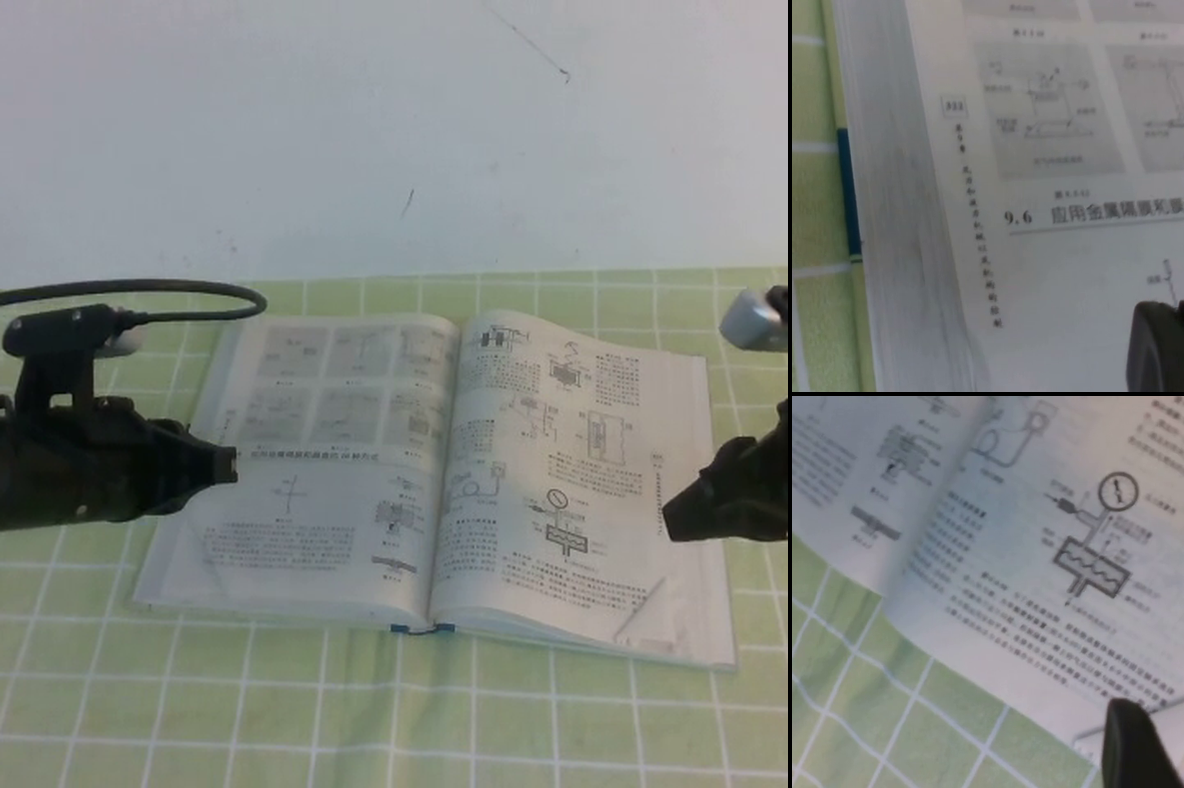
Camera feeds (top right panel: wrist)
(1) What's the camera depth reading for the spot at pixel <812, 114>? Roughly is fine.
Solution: 8 inches
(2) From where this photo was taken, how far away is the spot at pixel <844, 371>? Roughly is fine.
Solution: 7 inches
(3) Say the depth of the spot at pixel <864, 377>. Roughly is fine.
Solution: 7 inches
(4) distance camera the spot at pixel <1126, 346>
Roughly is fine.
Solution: 7 inches
